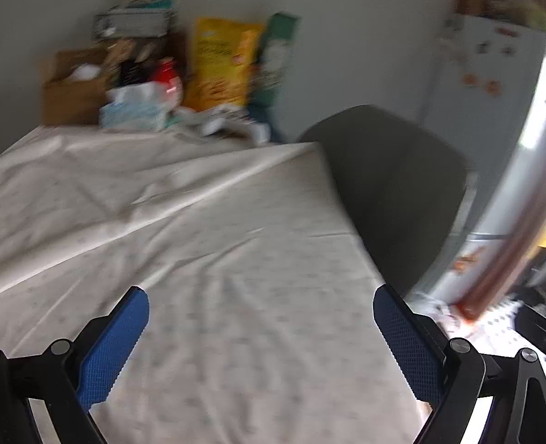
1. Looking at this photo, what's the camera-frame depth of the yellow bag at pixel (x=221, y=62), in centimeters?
Looks like 71.5 centimeters.
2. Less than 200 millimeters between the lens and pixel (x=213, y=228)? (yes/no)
No
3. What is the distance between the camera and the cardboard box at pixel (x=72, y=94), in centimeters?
The depth is 46.6 centimeters.
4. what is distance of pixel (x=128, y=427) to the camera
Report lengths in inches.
I'd estimate 5.9 inches.
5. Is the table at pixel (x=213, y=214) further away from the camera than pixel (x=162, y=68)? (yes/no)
No
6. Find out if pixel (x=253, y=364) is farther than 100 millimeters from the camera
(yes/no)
Yes
